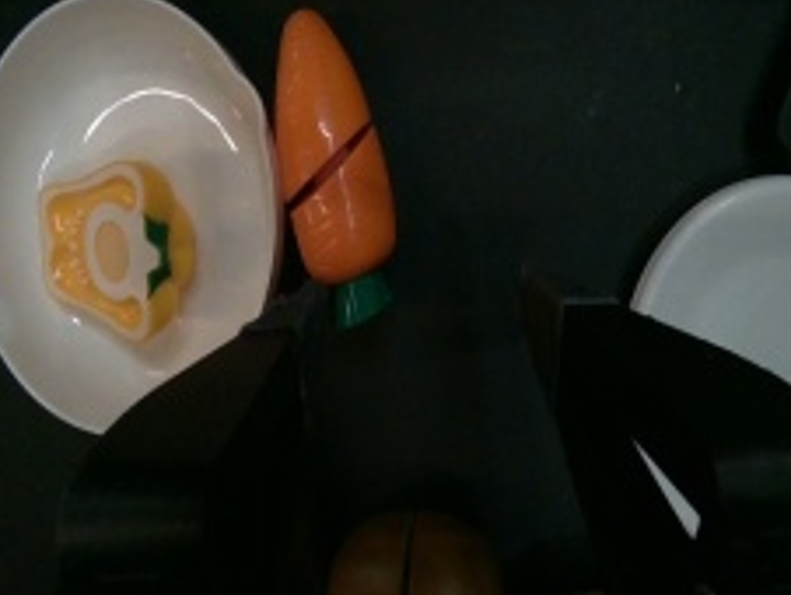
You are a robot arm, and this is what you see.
As far as I can tell, the toy carrot at [334, 176] is 0.177 m from the camera.
The span of the toy carrot at [334, 176] from edge to edge is 0.034 m.
The Euclidean distance from the toy carrot at [334, 176] to the white bowl at [103, 78] measures 0.103 m.
